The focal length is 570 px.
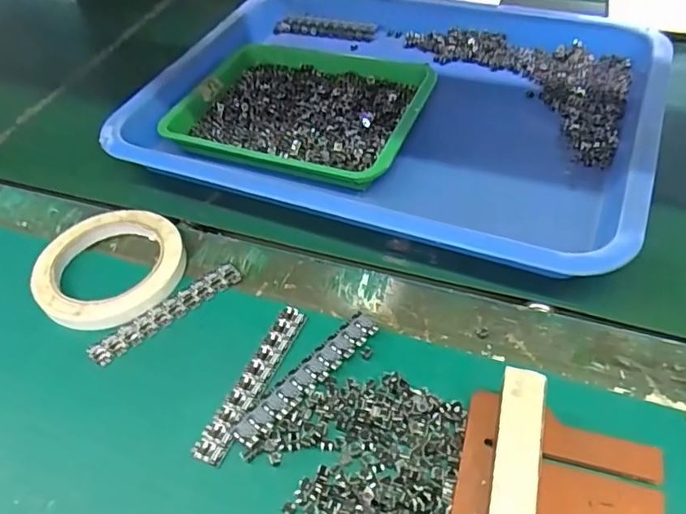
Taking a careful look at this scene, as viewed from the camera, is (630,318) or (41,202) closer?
(630,318)

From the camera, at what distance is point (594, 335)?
14.04 inches

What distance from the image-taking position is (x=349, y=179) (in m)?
0.456

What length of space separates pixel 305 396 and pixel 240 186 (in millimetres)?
193

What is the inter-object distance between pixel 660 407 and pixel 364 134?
0.301m

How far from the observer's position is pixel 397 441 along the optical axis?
31.5 cm

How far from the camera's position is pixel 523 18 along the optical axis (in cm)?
60.2

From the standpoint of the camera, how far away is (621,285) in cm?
39.9

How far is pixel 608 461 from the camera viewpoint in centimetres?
29.9

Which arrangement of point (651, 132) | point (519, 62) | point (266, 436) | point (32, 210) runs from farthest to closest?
point (519, 62) → point (32, 210) → point (651, 132) → point (266, 436)

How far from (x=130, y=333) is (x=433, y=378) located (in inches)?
7.89

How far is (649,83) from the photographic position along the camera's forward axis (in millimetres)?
480

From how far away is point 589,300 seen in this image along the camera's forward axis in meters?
0.395

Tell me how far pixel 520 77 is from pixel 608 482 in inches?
15.37

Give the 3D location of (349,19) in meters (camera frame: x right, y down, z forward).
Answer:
(0.008, -0.269, 0.649)

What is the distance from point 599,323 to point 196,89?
416 millimetres

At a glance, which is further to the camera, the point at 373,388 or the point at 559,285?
the point at 559,285

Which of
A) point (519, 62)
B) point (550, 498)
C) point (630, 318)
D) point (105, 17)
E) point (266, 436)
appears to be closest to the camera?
point (550, 498)

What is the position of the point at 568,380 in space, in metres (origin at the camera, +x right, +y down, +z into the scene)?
(0.134, 0.073, 0.336)

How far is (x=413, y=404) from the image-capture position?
0.328 meters

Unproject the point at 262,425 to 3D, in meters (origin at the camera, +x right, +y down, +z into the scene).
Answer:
(-0.046, 0.096, 0.327)

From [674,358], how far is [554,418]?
9.1cm
